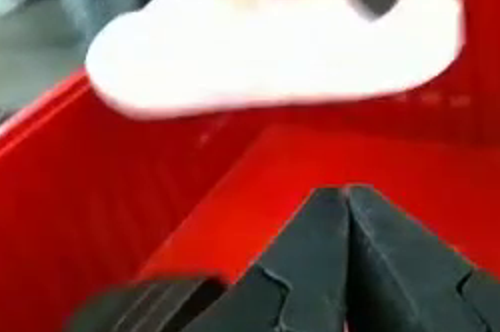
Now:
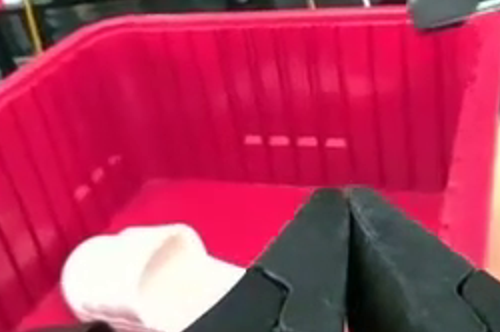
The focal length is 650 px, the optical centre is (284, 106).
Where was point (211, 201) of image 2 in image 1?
[328, 153]
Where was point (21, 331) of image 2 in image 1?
[146, 271]
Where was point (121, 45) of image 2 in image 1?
out of view
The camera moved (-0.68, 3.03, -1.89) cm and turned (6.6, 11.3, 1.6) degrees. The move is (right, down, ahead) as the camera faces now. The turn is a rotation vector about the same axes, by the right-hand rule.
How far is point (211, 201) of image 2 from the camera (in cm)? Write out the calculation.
In image 1: (328, 153)
Lens distortion: small
Corrected for the turn = (328, 153) rotated by (-6.6, -11.3, -1.6) degrees = (201, 231)
Shift in y = 231 - 201 = 30 px
Pixels from centre = 231 - 106 = 125 px
Depth = (focal length * move down - pixels from centre * move ahead) / shift = (650 * 3.03 - 125 * (-1.89)) / 30 = (1969.5 - (-236.25)) / 30 = 2205.75 / 30 = 73.5 cm
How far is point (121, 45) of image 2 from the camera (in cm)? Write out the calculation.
In image 1: out of view, so can't triangulate
Estimated depth ≈ 72.8 cm
